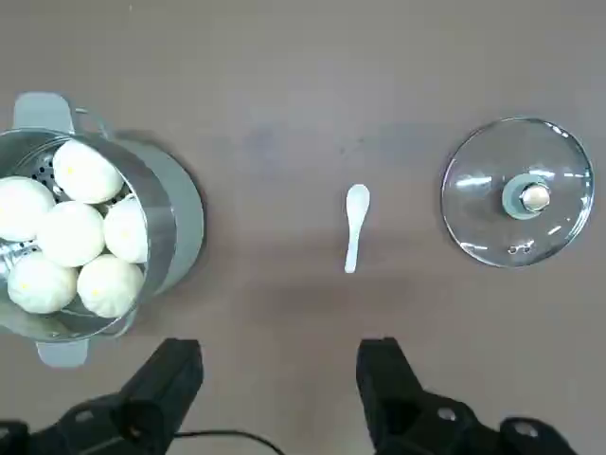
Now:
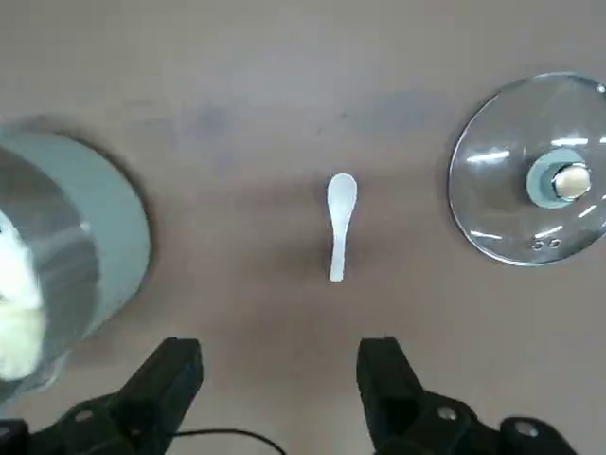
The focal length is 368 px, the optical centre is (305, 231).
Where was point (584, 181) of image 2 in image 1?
[545, 197]
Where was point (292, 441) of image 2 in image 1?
[305, 414]
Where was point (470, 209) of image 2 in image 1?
[458, 219]
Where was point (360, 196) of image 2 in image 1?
[371, 204]
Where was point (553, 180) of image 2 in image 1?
[521, 196]
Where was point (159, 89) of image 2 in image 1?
[223, 115]
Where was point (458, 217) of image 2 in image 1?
[449, 224]
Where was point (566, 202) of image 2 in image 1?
[533, 214]
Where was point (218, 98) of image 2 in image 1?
[267, 124]
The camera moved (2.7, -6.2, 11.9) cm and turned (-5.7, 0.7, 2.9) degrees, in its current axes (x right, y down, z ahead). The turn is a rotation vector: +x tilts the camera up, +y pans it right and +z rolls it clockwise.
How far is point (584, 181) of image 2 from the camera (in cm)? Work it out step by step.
Same point in image 1: (545, 197)
Lens distortion: small
With the camera's turn undone = (545, 197) rotated by (5.7, -0.7, -2.9) degrees = (539, 148)
Disparity in x = 539 - 584 = -45 px
Pixels from centre = 539 - 305 = 234 px
Depth = (focal length × move right - pixels from centre × move ahead) / disparity = (368 × 2.7 - 234 × 11.9) / (-45) = (993.6 - 2784.6) / (-45) = -1791 / (-45) = 39.8 cm
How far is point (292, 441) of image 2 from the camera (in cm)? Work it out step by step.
Same point in image 1: (305, 414)
Lens distortion: small
With the camera's turn undone = (305, 414) rotated by (5.7, -0.7, -2.9) degrees = (309, 370)
Disparity in y = 370 - 441 = -71 px
Pixels from centre = 370 - 231 = 139 px
Depth = (focal length × move down - pixels from centre × move ahead) / disparity = (368 × (-6.2) - 139 × 11.9) / (-71) = (-2281.6 - 1654.1) / (-71) = -3935.7 / (-71) = 55.4 cm
